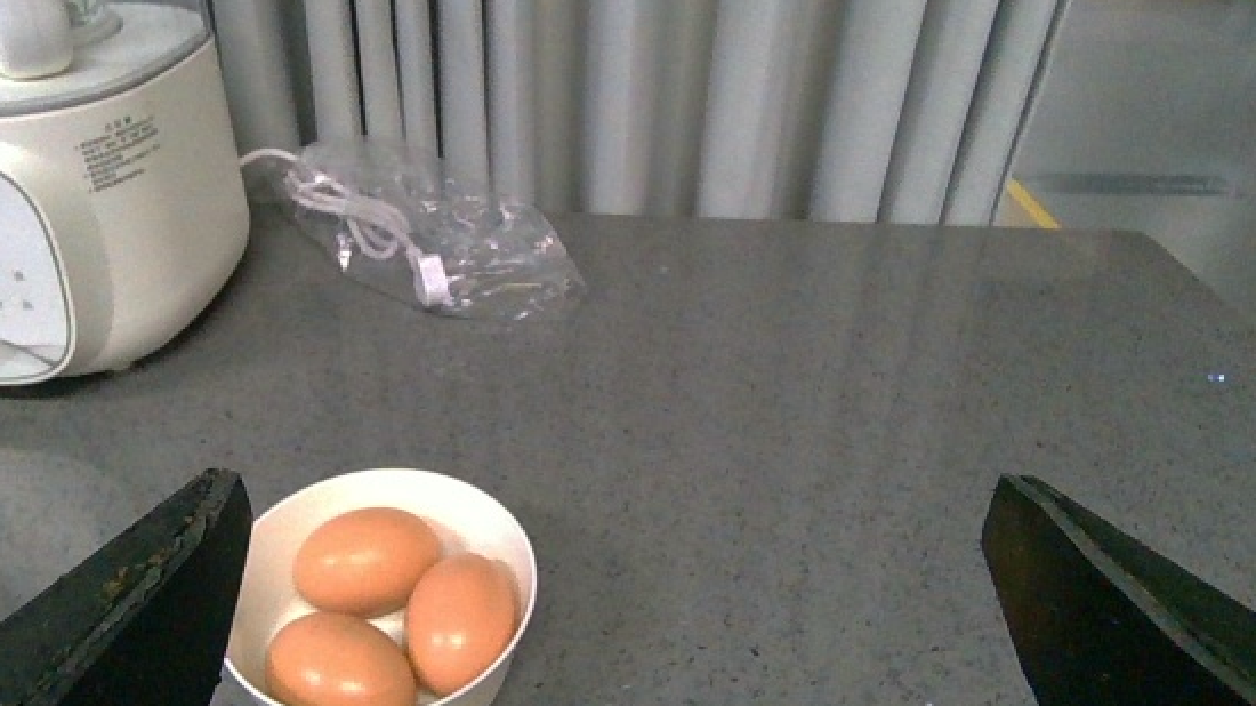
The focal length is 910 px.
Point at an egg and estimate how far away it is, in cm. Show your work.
Position in the image: (462, 620)
Opposite edges: (426, 685), (489, 561)
Apparent span = √((489 − 426)² + (685 − 561)²) = 139 px
Physical span ≈ 5.1 cm
Distance = focal length × physical span / apparent span = 910 × 5.1 / 139 = 33.4 cm
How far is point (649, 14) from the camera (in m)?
0.665
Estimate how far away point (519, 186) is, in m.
0.747
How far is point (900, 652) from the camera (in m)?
0.364
